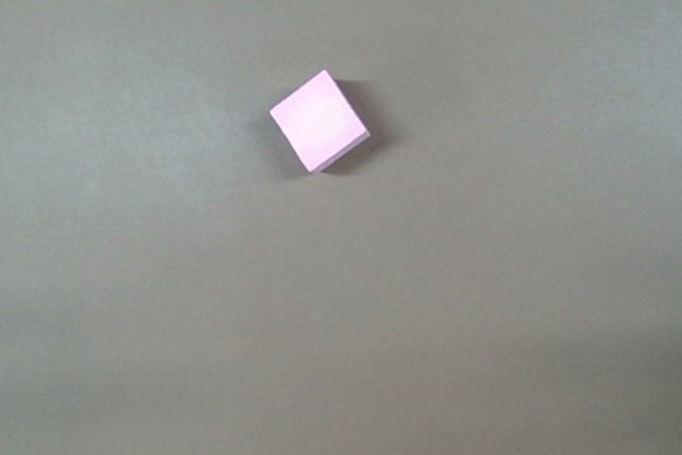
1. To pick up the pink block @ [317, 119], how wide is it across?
5.8 centimeters
